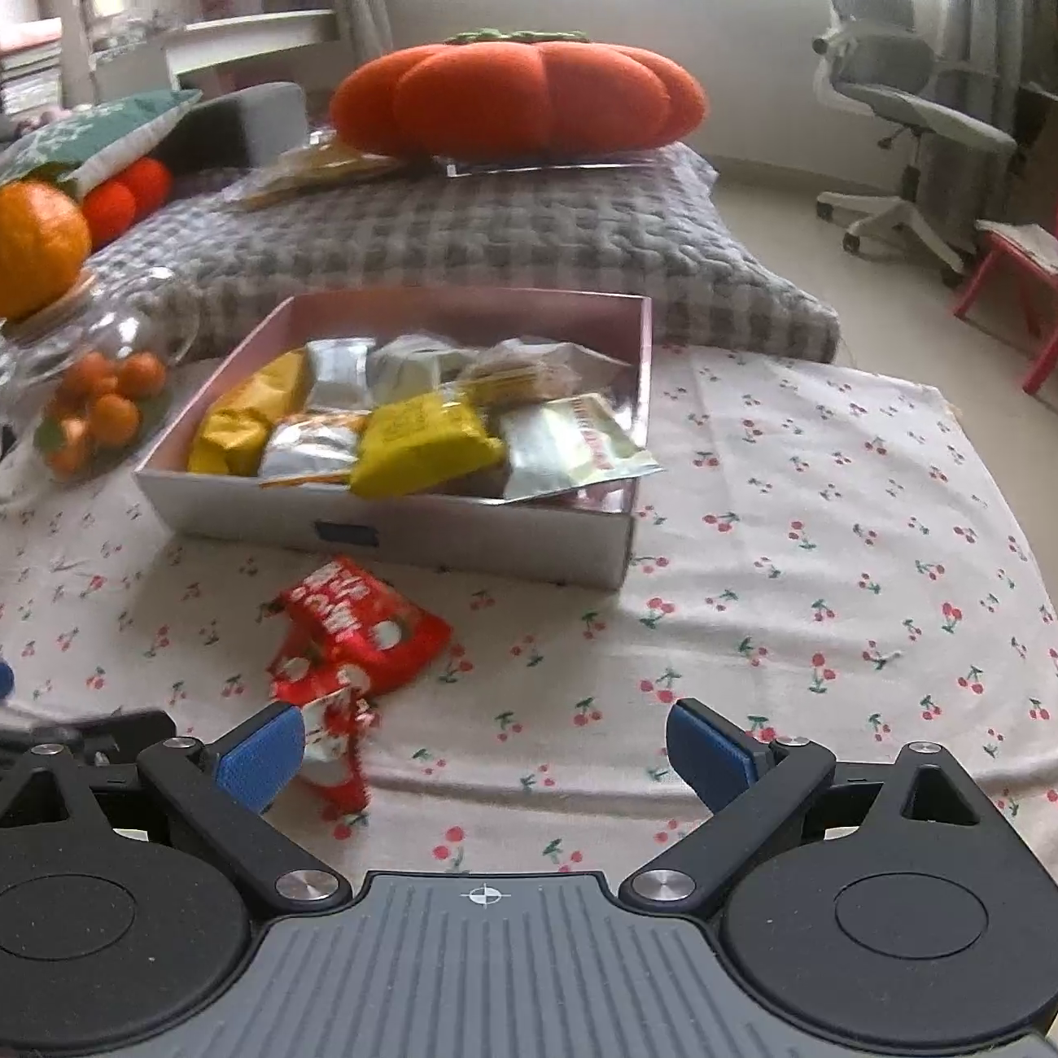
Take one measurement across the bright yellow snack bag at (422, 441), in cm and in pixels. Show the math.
Actual size ≈ 5.4 cm
Opposite edges: (357, 461), (482, 424)
Size in the image = √((482 − 357)² + (461 − 424)²) = 130 px
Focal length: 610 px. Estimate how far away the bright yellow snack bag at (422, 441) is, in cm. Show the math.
Distance = focal length × actual size ÷ size in the image = 610 × 5.4 ÷ 130 = 25.3 cm
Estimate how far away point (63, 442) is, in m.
0.345
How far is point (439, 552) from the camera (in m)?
0.265
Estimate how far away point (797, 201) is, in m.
1.564
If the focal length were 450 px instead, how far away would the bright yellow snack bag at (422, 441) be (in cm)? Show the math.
Distance = focal length × actual size ÷ size in the image = 450 × 5.4 ÷ 130 = 18.7 cm
